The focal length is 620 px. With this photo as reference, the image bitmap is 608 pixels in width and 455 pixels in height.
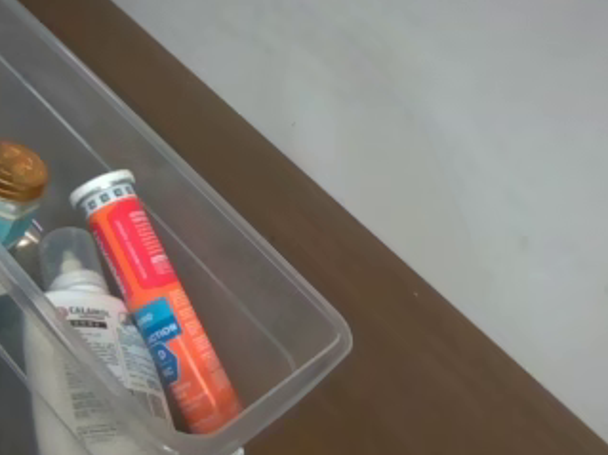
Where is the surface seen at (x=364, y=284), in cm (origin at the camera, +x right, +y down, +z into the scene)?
(5.5, 5.2, 56.8)

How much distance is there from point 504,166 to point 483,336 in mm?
171

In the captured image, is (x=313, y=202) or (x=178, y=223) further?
(x=313, y=202)

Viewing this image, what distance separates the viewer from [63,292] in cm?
29.7

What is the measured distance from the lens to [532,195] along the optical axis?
0.596 m

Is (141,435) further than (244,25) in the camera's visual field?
No

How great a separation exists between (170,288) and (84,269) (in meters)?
0.046

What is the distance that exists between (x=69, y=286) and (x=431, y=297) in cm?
40.9

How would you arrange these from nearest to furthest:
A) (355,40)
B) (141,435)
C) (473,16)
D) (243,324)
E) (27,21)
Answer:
(141,435), (243,324), (27,21), (473,16), (355,40)

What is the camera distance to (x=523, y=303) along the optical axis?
61.8 cm

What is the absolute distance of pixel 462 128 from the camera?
61.4 centimetres

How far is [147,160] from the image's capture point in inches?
13.06

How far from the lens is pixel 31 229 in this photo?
334 millimetres

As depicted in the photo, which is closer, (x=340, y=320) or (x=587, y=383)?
(x=340, y=320)

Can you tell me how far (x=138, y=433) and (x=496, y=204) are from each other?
0.488m

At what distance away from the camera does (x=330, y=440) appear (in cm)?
37.7

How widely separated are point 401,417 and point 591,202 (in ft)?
0.943

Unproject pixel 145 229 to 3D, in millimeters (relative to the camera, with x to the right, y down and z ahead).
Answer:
(-81, 1, 316)

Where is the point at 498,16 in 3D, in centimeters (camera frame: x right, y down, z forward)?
(18.4, -20.1, 58.2)

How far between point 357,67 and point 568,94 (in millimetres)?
210

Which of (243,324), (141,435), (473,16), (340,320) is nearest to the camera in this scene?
(141,435)

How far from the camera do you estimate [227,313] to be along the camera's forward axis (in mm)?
329

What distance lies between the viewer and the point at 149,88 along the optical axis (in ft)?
2.076
